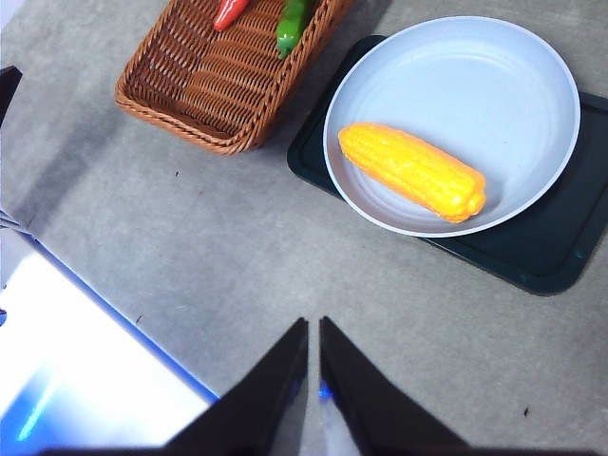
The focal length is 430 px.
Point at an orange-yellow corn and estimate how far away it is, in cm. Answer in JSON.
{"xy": [411, 171], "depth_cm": 32.2}
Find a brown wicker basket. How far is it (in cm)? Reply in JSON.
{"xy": [204, 101], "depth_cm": 47.3}
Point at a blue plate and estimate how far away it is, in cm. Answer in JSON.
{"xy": [503, 77], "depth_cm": 36.6}
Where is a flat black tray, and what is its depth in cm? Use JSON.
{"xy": [552, 237], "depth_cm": 31.6}
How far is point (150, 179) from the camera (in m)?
0.479
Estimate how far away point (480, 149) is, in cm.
35.5
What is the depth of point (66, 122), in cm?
56.1
